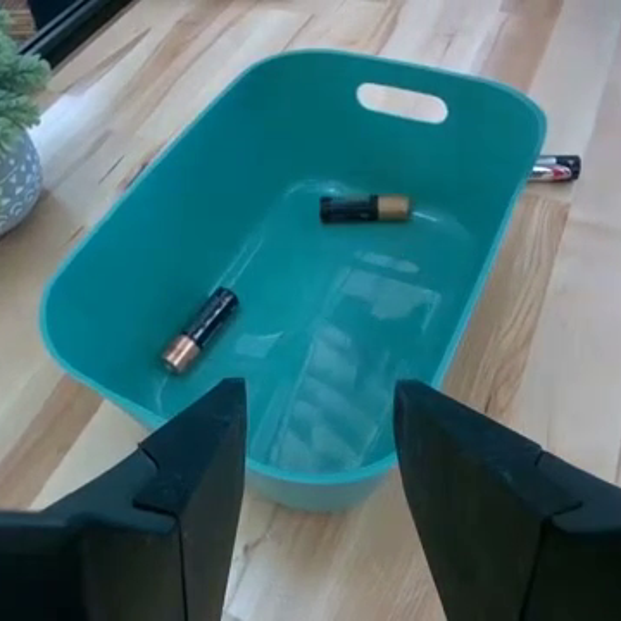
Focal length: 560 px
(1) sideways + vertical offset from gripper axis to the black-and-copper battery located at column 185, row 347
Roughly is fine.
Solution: 5 cm left and 5 cm down.
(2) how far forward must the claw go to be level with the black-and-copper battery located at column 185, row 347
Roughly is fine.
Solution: 15 cm.
